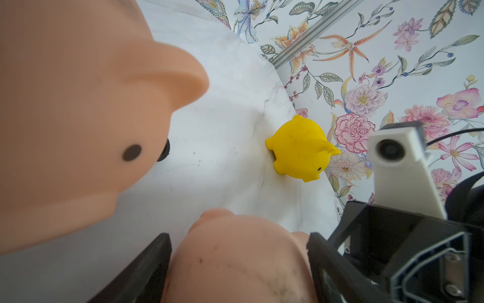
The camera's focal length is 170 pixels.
Q1. Say how far the tool tip is from the piggy bank at column 94, row 85. Give it in m. Answer in a sentence.
A1. From the end effector fingertips to the piggy bank at column 94, row 85 it is 0.092m.

